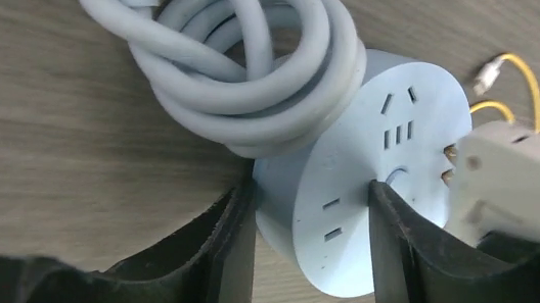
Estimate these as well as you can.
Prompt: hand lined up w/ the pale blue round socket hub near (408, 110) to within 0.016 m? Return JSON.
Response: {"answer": false}

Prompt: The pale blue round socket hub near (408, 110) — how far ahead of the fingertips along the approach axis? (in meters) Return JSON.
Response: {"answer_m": 0.022}

